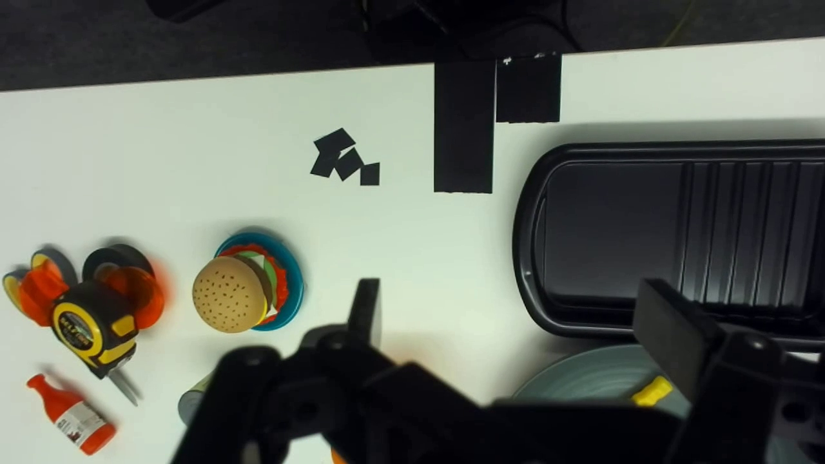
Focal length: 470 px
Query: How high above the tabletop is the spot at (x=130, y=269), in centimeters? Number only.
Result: 2.0
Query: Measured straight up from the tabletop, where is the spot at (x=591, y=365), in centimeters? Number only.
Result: 2.4
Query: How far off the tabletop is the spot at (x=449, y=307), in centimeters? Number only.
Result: 0.0
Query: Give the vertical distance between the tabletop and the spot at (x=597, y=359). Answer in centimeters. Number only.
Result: 3.0
